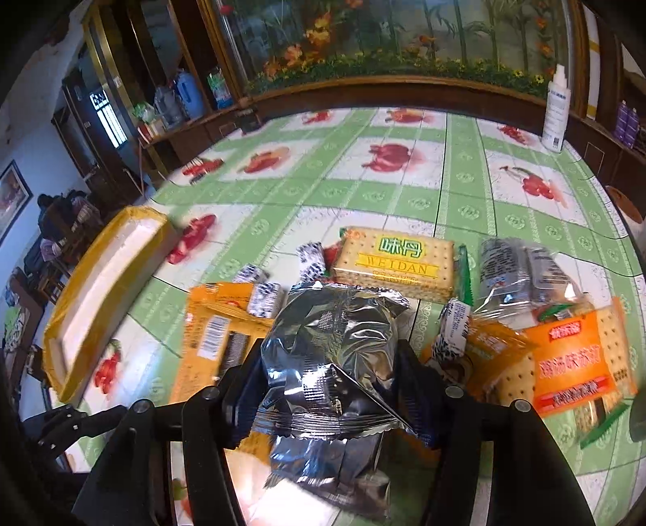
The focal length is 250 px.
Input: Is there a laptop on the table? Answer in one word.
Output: No
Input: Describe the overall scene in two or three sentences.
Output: A black gripper reaches over a table covered with a green and white checkered cloth printed with red fruit. Several packaged items, including shiny silver bags and orange and yellow packets, are grouped in front of it, with a yellow-rimmed tray off to the left. Behind the table are dark wooden furniture, a decorative panel with plants and some bottles.
Input: Camera distance of the orange packets @ [209, 344]? Measure in cm. Number only.
Output: 14.3
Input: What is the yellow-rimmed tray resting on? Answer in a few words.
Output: The checkered tablecloth
